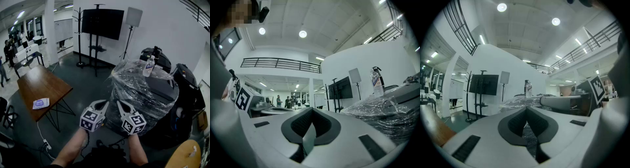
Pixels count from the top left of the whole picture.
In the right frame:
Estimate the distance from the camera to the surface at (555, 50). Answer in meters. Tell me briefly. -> 3.70 m or so.
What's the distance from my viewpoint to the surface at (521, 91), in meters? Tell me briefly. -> 2.25 m, roughly.
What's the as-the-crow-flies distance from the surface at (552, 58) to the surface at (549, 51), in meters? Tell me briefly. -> Looks like 1.08 m.
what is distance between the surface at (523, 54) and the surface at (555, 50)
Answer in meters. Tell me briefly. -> Around 3.85 m, point to point.
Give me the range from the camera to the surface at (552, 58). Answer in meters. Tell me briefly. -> That's 5.15 m.
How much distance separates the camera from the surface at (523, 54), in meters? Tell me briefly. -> The surface at (523, 54) sits about 5.81 m away.
